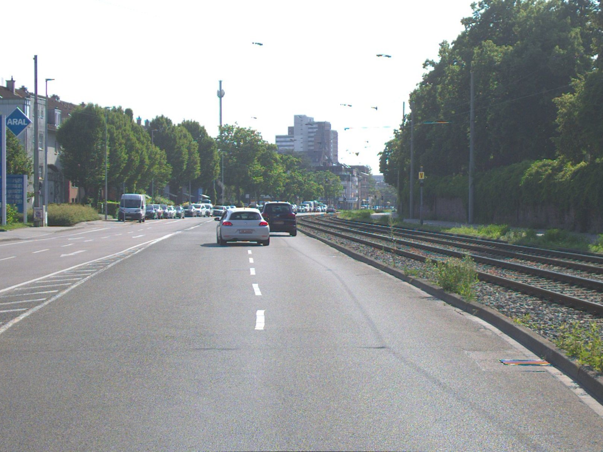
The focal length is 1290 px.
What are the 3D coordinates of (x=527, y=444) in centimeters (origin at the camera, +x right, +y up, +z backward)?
(146, -140, -834)

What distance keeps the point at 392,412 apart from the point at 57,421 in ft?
8.05

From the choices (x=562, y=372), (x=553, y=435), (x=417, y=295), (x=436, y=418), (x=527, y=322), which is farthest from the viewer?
(x=417, y=295)

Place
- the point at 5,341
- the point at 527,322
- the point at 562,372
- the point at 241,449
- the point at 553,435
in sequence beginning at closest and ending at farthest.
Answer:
1. the point at 241,449
2. the point at 553,435
3. the point at 562,372
4. the point at 5,341
5. the point at 527,322

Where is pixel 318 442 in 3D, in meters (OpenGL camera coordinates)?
(0.11, -1.39, -8.34)

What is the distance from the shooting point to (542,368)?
12.1 meters

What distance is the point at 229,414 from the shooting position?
9.32 m

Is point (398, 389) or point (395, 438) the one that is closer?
point (395, 438)

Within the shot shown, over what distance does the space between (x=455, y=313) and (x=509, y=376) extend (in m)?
6.48

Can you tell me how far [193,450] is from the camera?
8084mm

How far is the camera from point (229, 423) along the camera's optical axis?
8.99 meters

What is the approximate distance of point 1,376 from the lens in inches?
443

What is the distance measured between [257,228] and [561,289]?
23.5 metres

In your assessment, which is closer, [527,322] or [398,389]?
[398,389]

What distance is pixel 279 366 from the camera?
12.1m

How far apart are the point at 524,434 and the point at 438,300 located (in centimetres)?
1157

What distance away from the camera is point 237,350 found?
13.4 meters

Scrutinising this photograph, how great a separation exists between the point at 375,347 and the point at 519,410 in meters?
4.24

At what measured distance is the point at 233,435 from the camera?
8568 millimetres

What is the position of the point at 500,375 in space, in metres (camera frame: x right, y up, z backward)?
(1.76, -1.32, -11.43)

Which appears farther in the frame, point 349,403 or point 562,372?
point 562,372

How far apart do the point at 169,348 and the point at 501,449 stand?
5.90 meters

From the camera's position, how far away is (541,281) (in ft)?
84.3
